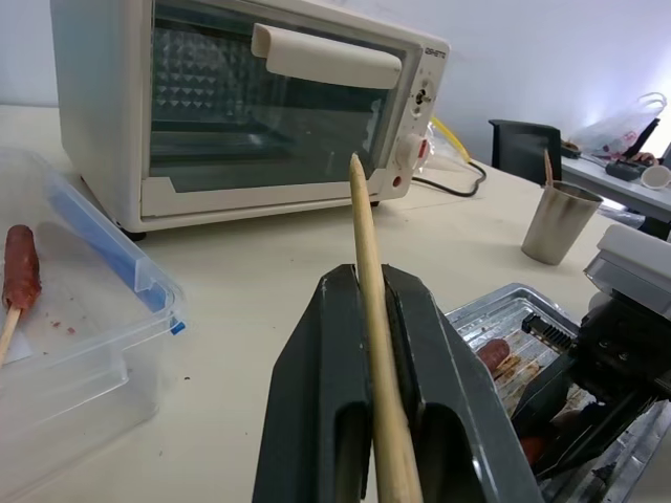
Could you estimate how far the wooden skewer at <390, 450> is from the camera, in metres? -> It's about 0.06 m away.
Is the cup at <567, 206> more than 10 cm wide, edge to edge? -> no
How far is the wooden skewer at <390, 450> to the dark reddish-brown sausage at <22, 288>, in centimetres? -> About 26 cm apart.
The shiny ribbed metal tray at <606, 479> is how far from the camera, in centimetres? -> That's 22 cm.
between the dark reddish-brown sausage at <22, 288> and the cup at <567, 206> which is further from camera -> It's the cup.
